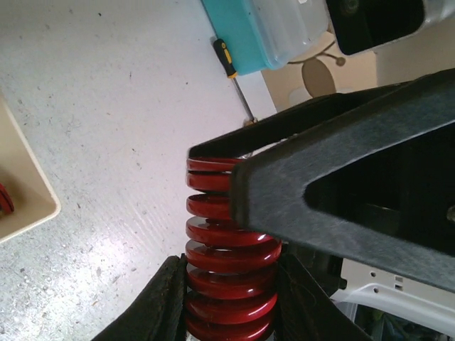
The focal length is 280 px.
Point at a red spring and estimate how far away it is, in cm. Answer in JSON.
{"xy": [231, 269], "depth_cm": 7.8}
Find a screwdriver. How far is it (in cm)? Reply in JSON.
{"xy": [220, 46], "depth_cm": 42.6}
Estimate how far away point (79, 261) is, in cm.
26.2
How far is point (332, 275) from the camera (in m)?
0.339
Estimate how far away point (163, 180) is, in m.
0.343
